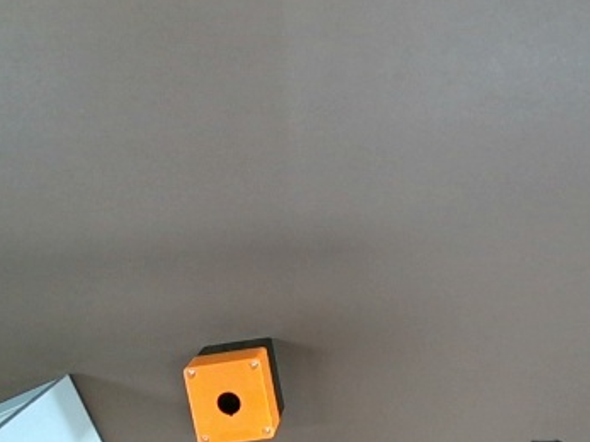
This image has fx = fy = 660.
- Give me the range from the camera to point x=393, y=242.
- around 63.7 centimetres
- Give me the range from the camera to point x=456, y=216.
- around 62.4 centimetres
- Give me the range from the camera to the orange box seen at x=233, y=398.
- around 62.8 centimetres
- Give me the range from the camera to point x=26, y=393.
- around 70.5 centimetres
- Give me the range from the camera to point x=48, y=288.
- around 69.8 centimetres
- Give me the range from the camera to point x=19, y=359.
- around 71.4 centimetres
